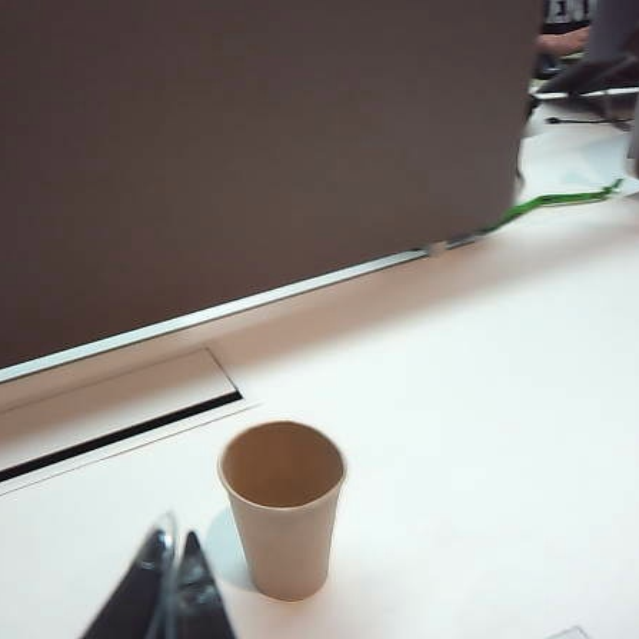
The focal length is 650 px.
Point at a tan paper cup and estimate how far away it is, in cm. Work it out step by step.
Position in the image: (282, 468)
Opposite edges: (267, 423), (319, 588)
Apparent span = sqrt((319 - 267)^2 + (588 - 423)^2) = 173 px
True span ≈ 10.6 cm
Distance = focal length * true span / apparent span = 650 * 10.6 / 173 = 39.8 cm
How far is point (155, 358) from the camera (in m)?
0.654
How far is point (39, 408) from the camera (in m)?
0.601
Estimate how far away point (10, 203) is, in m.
0.547
